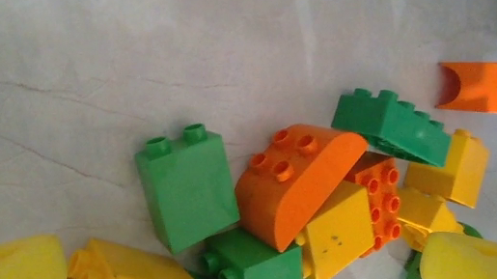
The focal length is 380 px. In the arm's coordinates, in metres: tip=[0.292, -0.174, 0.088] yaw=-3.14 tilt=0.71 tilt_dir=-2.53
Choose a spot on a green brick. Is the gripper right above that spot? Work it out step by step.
Green brick: at (188, 186)
Where the gripper would land: (156, 200)
Gap right in the picture ≈ 0.013 m
Gap up in the picture ≈ 0.004 m
Picture right, in the arm's axes = (cos(yaw), sin(yaw)) = (cos(-3.14), sin(-3.14)) = (-1.000, -0.002)
Picture up, in the arm's axes = (-sin(yaw), cos(yaw)) = (0.002, -1.000)
Move = gap right × picture right + gap up × picture up = 0.013 × (-1.000, -0.002) + 0.004 × (0.002, -1.000) = (-0.013, -0.004) m
Target = tip + move = (0.292, -0.174) + (-0.013, -0.004) = (0.279, -0.178) m
Length of the move = √((-0.013)² + (-0.004)²) = 0.014 m
Lined up (within 0.02 m)? 0.014 < 0.02, so yes
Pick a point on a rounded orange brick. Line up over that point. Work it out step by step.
Rounded orange brick: at (298, 181)
Where the gripper would land: (156, 200)
Gap right in the picture ≈ 0.053 m
Gap up in the picture ≈ 0.003 m
Picture right, in the arm's axes = (cos(yaw), sin(yaw)) = (cos(-3.14), sin(-3.14)) = (-1.000, -0.002)
Picture up, in the arm's axes = (-sin(yaw), cos(yaw)) = (0.002, -1.000)
Move = gap right × picture right + gap up × picture up = 0.053 × (-1.000, -0.002) + 0.003 × (0.002, -1.000) = (-0.053, -0.003) m
Target = tip + move = (0.292, -0.174) + (-0.053, -0.003) = (0.239, -0.177) m
Length of the move = √((-0.053)² + (-0.003)²) = 0.053 m
Lined up before moving (within 0.02 m)? 0.053 ≥ 0.02, so no
